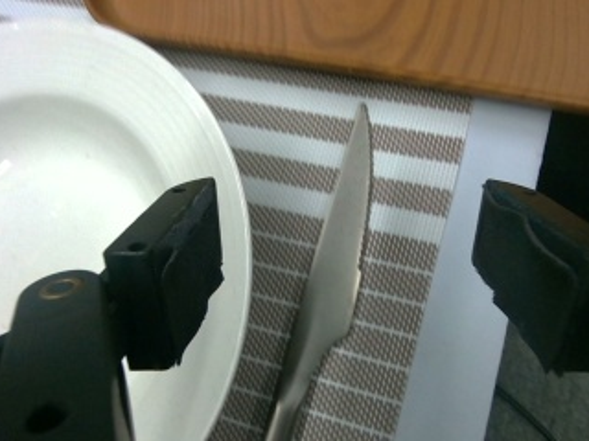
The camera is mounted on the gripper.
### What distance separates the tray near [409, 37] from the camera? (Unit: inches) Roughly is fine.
I'd estimate 7 inches.

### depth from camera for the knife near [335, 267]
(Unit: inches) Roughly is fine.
The knife near [335, 267] sits about 6 inches away.

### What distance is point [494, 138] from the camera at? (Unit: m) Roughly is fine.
0.16 meters, roughly.

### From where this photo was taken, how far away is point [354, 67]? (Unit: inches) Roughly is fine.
The camera is 7 inches from point [354, 67].

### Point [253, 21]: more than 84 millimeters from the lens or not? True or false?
True

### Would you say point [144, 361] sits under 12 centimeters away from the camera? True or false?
True

